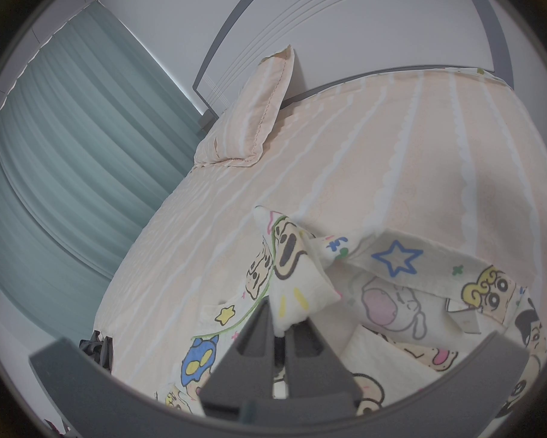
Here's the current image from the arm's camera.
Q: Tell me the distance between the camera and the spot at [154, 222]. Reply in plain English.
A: From the lens, the spot at [154, 222] is about 72.3cm away.
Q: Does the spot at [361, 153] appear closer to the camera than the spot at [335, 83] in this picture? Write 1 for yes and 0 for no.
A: 1
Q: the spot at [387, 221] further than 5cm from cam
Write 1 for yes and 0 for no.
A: 1
